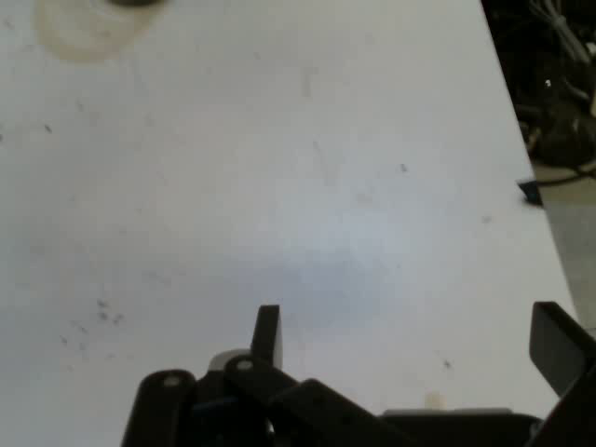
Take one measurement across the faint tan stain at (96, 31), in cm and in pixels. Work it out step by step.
Physical size ≈ 6.4 cm
Edge pixels: (35, 31), (142, 31)
Apparent size = 142 - 35 = 107 px
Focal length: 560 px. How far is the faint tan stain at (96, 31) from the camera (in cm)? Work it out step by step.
Distance = focal length × physical size / apparent size = 560 × 6.4 / 107 = 33.5 cm
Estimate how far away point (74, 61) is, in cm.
33.7
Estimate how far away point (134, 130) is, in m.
0.325
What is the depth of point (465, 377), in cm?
28.9
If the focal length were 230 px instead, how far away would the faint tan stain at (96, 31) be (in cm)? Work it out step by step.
Distance = focal length × physical size / apparent size = 230 × 6.4 / 107 = 13.8 cm
